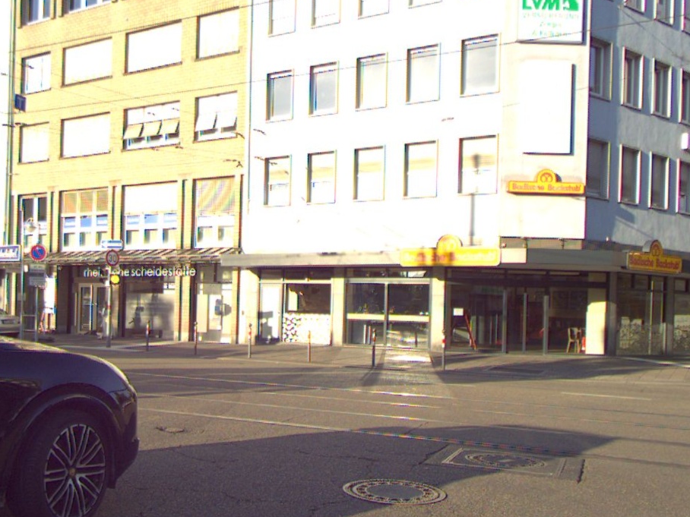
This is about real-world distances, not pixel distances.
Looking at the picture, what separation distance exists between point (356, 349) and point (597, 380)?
8.20 metres

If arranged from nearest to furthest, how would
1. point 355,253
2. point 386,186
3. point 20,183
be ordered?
point 355,253
point 386,186
point 20,183

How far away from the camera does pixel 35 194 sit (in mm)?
34964

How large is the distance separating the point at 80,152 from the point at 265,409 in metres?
25.5

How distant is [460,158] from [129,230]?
14293 millimetres

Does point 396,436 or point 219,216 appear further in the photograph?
point 219,216

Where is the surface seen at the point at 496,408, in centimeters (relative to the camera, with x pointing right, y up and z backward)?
(209, -205, -1094)

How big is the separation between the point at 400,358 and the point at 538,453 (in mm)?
13974

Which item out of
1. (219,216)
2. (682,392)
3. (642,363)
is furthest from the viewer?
(219,216)

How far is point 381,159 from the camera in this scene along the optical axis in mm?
26098

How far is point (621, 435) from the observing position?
9136 millimetres

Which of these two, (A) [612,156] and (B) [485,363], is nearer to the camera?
(B) [485,363]

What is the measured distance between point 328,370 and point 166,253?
13.2m

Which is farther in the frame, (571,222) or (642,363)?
(571,222)

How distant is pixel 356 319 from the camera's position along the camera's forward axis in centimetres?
2700

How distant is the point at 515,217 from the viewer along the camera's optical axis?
24.4 metres

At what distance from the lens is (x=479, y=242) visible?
2279cm

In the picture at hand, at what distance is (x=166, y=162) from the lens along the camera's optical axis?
29.9 m

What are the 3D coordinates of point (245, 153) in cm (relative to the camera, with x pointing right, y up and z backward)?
(-382, 381, -2830)

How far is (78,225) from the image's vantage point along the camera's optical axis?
32.2 meters

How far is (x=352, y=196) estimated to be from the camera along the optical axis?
26.4 metres

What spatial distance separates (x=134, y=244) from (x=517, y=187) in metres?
15.3

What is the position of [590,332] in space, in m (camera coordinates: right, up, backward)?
(7.86, -2.35, -26.04)
